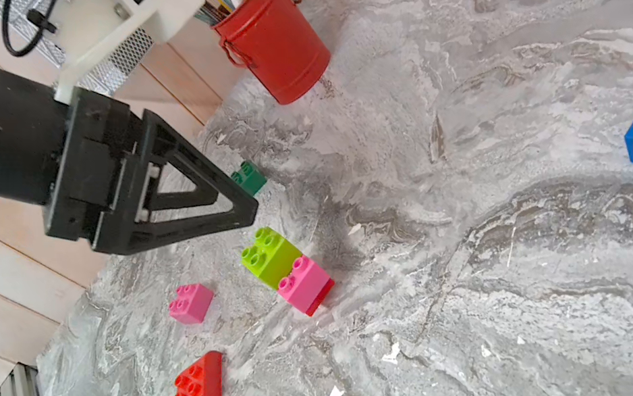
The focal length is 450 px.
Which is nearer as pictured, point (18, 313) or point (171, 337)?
point (171, 337)

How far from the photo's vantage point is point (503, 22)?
1.340 ft

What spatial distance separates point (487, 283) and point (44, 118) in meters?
0.243

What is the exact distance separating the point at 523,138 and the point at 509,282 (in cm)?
10.8

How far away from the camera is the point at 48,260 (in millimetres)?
723

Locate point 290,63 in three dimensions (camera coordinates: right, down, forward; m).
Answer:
(-0.027, -0.148, 0.586)

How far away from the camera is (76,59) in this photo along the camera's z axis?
0.251 meters

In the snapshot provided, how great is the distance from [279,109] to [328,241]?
288 mm

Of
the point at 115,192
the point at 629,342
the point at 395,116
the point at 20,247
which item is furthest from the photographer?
the point at 20,247

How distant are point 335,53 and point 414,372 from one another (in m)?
0.447

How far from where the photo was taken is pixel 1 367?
71.5 cm

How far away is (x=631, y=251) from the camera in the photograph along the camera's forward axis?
214 mm

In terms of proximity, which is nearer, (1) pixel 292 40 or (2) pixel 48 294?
(1) pixel 292 40

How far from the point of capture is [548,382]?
0.661ft

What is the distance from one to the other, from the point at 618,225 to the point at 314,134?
347mm

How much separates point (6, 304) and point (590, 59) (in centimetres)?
79.2

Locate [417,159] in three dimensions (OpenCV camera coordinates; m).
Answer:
(0.085, -0.028, 0.375)

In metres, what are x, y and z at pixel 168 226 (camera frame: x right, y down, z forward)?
(-0.078, 0.016, 0.253)

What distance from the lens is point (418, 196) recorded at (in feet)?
1.138

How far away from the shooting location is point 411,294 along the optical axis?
294mm

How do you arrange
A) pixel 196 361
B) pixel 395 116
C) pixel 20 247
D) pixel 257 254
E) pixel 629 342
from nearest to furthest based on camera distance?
pixel 629 342 < pixel 257 254 < pixel 196 361 < pixel 395 116 < pixel 20 247

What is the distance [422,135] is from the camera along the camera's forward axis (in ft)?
1.279

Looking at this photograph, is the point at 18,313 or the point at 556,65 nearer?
the point at 556,65
